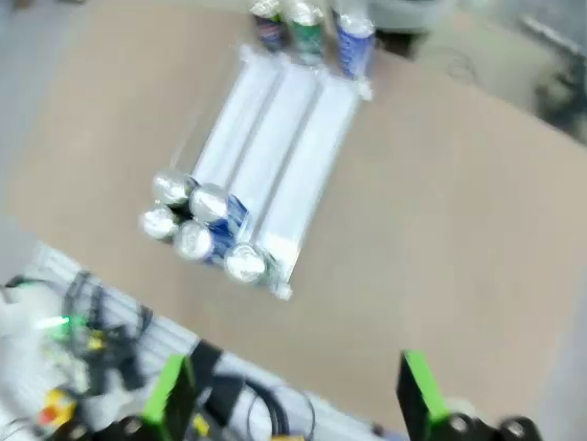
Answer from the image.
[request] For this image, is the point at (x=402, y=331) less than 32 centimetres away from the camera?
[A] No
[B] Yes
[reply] A
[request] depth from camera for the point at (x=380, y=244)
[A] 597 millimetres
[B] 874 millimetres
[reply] A
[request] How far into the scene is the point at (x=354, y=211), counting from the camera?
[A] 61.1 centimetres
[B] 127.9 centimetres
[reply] A
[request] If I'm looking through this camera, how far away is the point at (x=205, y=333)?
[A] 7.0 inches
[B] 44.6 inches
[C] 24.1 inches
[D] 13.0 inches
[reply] C
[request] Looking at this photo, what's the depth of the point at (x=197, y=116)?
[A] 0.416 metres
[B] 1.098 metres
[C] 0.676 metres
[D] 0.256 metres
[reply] C
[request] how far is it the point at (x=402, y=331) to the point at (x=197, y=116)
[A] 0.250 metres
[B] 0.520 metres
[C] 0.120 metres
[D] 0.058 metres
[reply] B
